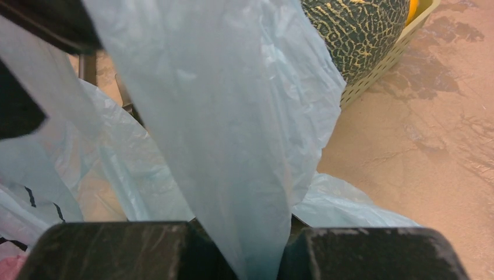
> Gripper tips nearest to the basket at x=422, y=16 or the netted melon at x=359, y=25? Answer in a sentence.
Of the basket at x=422, y=16 and the netted melon at x=359, y=25, the one the claw is nearest to is the netted melon.
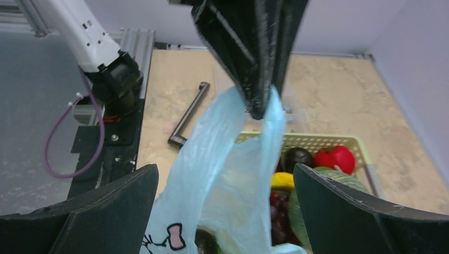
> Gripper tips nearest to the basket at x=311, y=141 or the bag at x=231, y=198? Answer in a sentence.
Of the basket at x=311, y=141 and the bag at x=231, y=198, the one the claw is nearest to is the bag.
